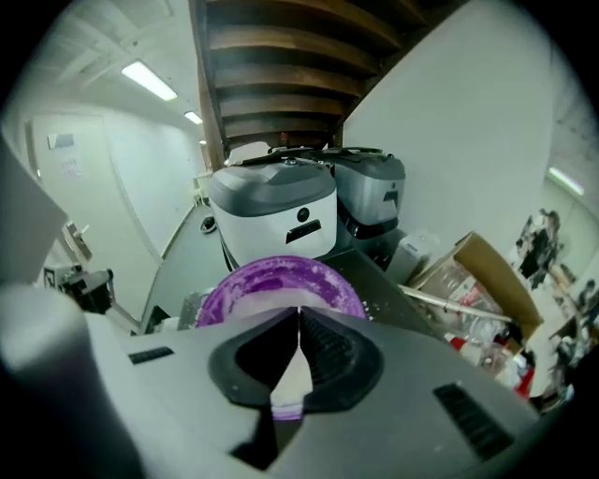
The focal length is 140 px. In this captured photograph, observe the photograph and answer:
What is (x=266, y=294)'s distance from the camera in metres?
0.202

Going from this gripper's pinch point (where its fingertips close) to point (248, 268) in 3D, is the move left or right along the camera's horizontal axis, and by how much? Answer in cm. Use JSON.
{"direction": "left", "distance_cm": 5.9}

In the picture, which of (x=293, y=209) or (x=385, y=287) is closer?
(x=385, y=287)

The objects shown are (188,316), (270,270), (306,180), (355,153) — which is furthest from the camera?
(355,153)

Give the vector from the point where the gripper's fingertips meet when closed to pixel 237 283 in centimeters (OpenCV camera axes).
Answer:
(-7.3, 0.8, 6.3)

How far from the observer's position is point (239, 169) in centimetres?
48.4

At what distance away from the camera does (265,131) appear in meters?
1.171

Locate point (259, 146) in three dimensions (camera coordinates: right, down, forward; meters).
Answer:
(-0.178, -0.410, 0.562)

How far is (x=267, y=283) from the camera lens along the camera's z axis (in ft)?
0.658

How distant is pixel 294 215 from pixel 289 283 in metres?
0.293

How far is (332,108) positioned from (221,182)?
138.4cm

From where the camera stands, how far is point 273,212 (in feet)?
1.389

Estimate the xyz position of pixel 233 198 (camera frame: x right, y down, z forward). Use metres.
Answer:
(-0.196, -0.114, 0.392)

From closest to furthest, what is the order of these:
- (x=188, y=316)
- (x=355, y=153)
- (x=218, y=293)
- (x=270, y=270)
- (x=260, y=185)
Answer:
(x=218, y=293) < (x=270, y=270) < (x=188, y=316) < (x=260, y=185) < (x=355, y=153)

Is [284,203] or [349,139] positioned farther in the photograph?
[349,139]

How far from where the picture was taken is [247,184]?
0.388 meters

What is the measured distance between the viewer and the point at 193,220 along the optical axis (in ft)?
8.816

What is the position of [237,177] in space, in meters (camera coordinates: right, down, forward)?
(-0.199, -0.192, 0.413)

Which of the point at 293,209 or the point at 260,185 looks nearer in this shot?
the point at 260,185

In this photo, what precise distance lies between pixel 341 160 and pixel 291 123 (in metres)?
0.865

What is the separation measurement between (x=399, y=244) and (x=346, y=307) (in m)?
0.776

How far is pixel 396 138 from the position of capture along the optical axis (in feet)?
2.707

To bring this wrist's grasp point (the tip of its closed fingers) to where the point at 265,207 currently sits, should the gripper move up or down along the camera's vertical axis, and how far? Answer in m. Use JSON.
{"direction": "up", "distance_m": 0.141}

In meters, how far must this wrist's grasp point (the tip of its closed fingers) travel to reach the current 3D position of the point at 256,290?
0.110

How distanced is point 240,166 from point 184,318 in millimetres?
559

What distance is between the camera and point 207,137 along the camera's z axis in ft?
3.367

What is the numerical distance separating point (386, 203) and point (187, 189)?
4.214 meters
